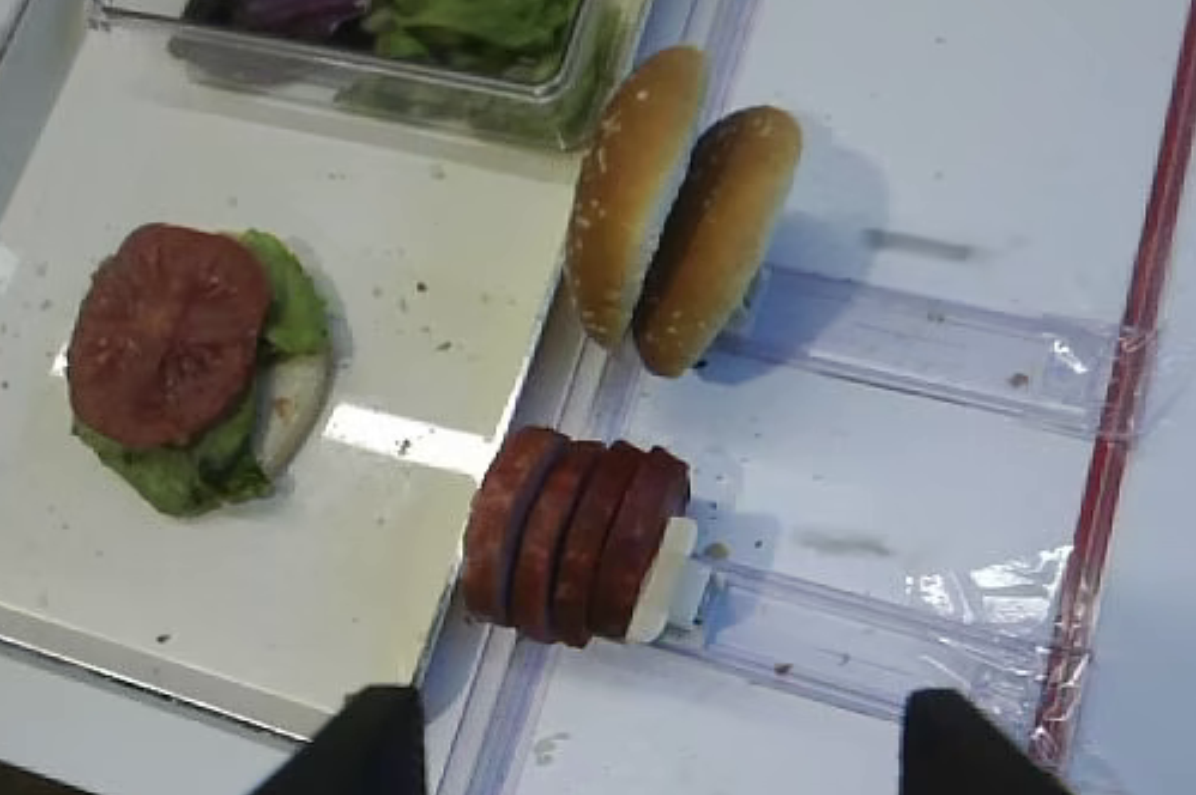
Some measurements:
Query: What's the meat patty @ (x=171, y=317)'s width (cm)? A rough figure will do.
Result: 6 centimetres
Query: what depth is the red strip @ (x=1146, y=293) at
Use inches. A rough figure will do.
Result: That's 16 inches.
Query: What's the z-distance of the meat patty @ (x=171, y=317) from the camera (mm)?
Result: Looks like 408 millimetres.
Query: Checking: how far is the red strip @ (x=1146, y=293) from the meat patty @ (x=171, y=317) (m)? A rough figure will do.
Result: 0.33 metres or so.
